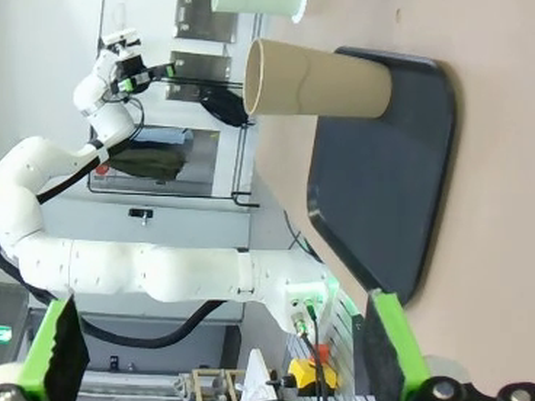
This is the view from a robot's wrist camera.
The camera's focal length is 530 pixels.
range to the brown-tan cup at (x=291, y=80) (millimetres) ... 547
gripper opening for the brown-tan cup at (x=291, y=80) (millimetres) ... 69
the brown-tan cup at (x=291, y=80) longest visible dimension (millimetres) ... 169
